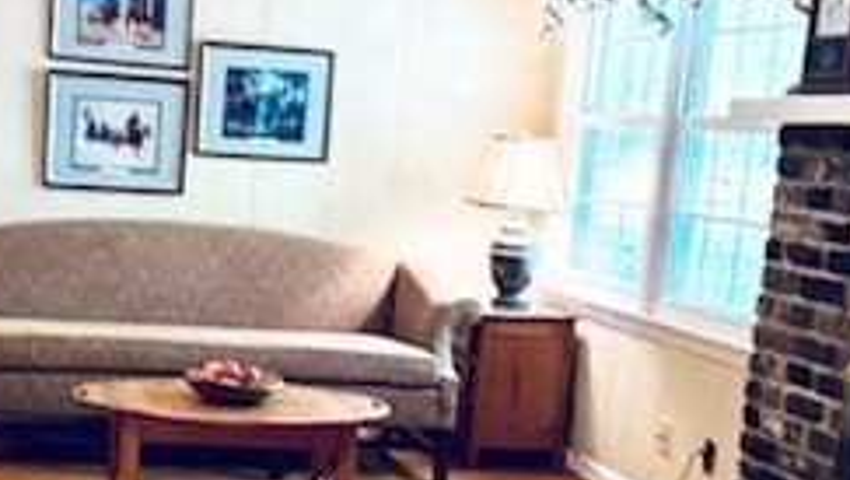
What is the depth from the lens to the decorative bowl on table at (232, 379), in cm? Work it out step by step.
Opposite edges: (185, 382), (281, 382)
Actual span across the view: about 28.7 cm
Span in pixels = 281 - 185 = 96 px
Focal length: about 1440 px
Distance = focal length * actual span / span in pixels = 1440 * 28.7 / 96 = 430.5 cm
